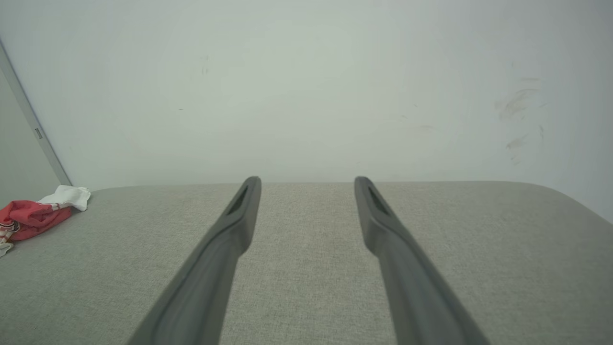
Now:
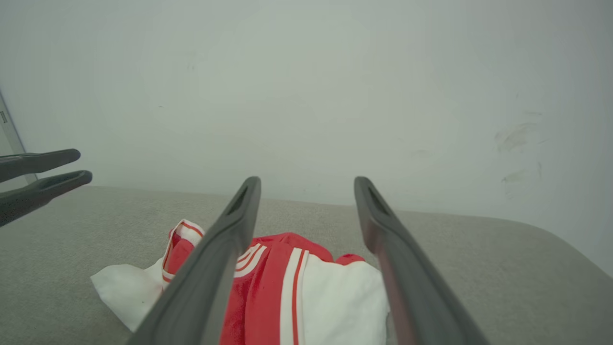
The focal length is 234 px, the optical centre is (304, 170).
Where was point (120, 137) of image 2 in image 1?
[146, 140]
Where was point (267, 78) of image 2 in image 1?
[275, 72]
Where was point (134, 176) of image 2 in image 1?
[161, 175]
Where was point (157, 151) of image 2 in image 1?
[181, 150]
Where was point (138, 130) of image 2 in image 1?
[161, 132]
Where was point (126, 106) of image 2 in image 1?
[149, 111]
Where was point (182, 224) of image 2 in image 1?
[217, 206]
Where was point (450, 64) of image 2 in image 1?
[445, 41]
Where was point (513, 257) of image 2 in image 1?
[513, 210]
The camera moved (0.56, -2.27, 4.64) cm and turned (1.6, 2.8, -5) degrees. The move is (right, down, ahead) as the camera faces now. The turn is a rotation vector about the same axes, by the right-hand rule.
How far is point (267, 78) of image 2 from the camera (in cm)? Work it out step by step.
Match in image 1: (275, 72)
Lens distortion: small
With the camera's turn undone = (275, 72) rotated by (-1.6, -2.8, 5) degrees = (272, 76)
Disparity in x = 272 - 267 = 5 px, too small to triangulate
Depth by eye: about 53.0 cm
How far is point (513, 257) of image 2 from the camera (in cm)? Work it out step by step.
Match in image 1: (513, 210)
Lens distortion: too large to triangulate
Depth by eye: about 30.5 cm
